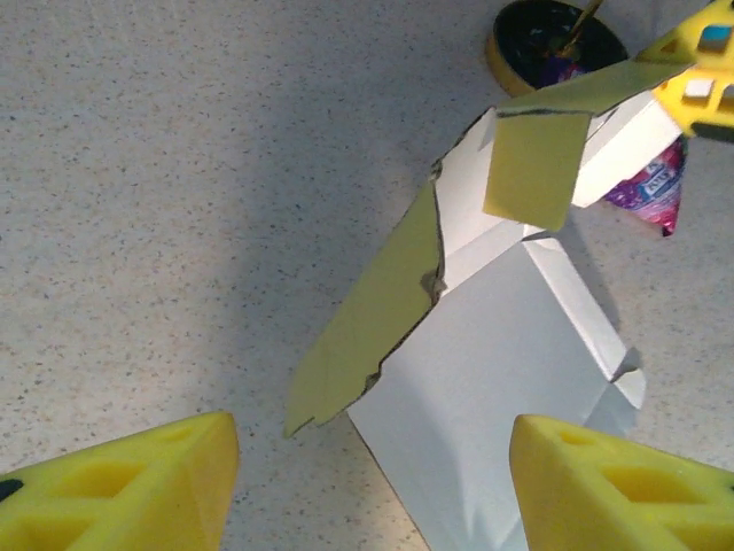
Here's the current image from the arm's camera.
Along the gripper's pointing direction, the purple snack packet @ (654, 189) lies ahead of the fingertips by 32.4 centimeters.
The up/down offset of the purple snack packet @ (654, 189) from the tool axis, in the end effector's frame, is 3.9 centimeters down.
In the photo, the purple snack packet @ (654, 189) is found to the right of the gripper.
